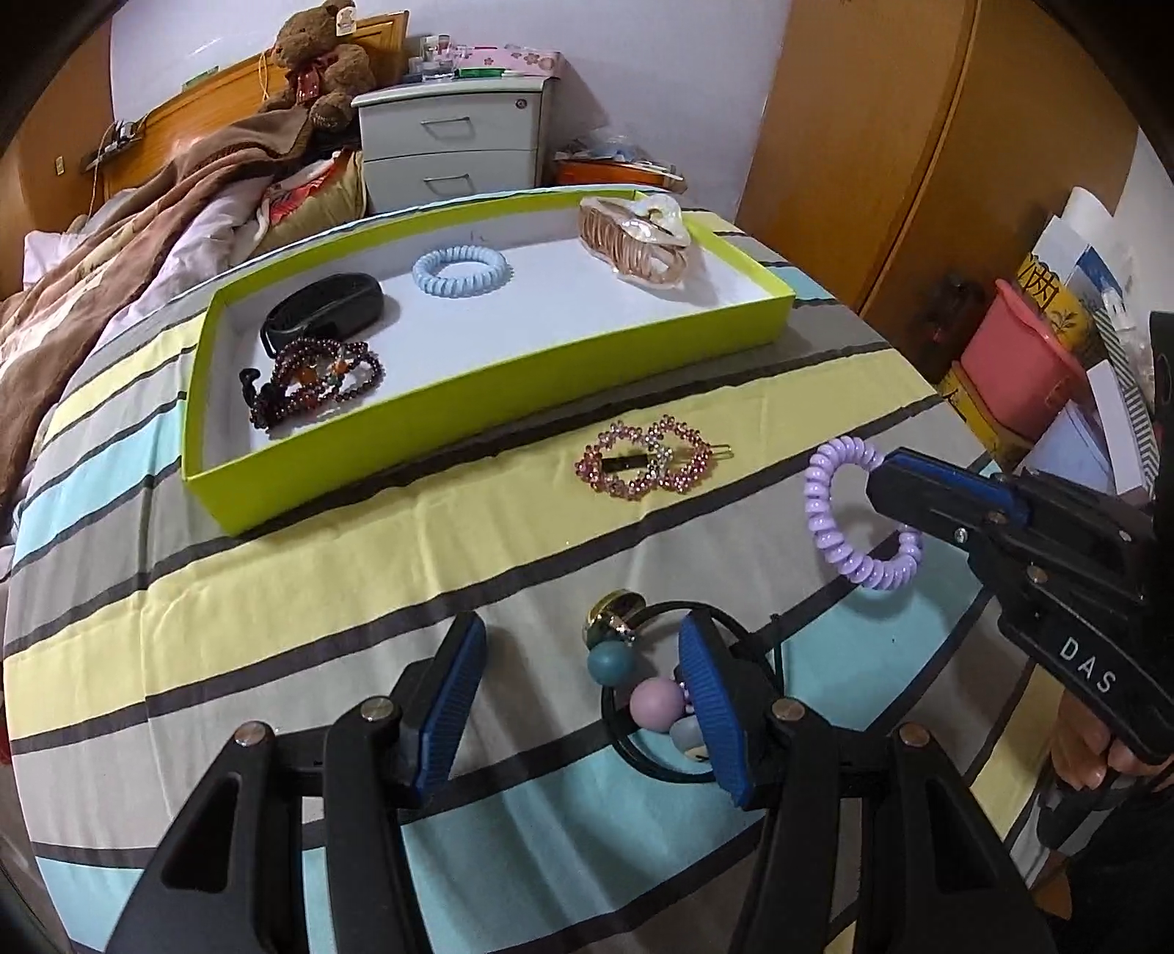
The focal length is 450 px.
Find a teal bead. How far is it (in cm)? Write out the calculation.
Location: (613, 660)
Edges: (588, 659), (634, 666)
Size in the image = √((634 - 588)² + (666 - 659)²) = 47 px
True size ≈ 1.2 cm
Depth = focal length × true size / size in the image = 450 × 1.2 / 47 = 11.5 cm
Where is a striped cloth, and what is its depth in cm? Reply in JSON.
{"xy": [283, 630], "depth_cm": 11.5}
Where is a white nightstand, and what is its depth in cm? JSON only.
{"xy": [462, 137], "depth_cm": 67.8}
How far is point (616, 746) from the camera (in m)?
0.111
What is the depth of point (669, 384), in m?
0.191
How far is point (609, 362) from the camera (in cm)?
16.7
